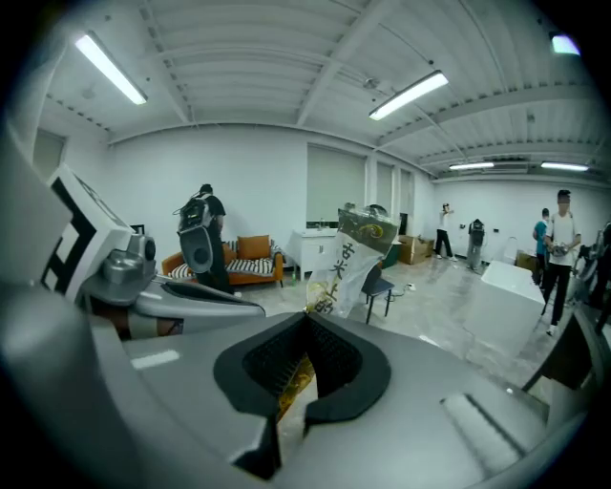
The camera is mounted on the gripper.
[request] What is the depth value of the point at (295,297) in feet? Format: JSON
[reply] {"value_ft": 6.0}
[request] Can you tell how far the point at (296,242) is from the camera in feet? Format: JSON
[reply] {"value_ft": 8.0}
[request] At what distance from the camera does the point at (403,197) appear in feet? Format: JSON
[reply] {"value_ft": 11.8}
[request] How far off is the point at (411,161) from whoever took this picture in feet? Format: JSON
[reply] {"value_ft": 10.1}
[request] i need the depth for the point at (397,243)
Give it in feet. Format: JSON
[reply] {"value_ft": 9.5}
[request] Please report the distance between the lens and the point at (253,184). Give it in feet. Format: JSON
[reply] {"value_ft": 7.3}
